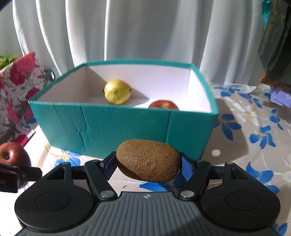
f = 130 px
1. Which is closer: the box located at <109, 127>, the brown kiwi located at <148, 160>?
the brown kiwi
2. Is distance camera to the spot at pixel <95, 44> smaller than 6.3 inches? (yes/no)
no
3. Which sits closer to the camera, the spot at pixel <123, 183> or the spot at pixel <130, 168>, in this frame?
the spot at pixel <130, 168>
4. How far into the scene is the spot at pixel <116, 89>, counting from the camera?
12.0 inches
5. In this picture, how far from the camera is the spot at pixel <251, 117>?
12.0 inches
6. Tell me which of the spot at pixel <255, 111> and the spot at pixel <134, 122> sits nearer to the lens.
the spot at pixel <134, 122>
7. The brown kiwi located at <148, 160> is how far from the spot at pixel <130, 168>?
0.7 inches
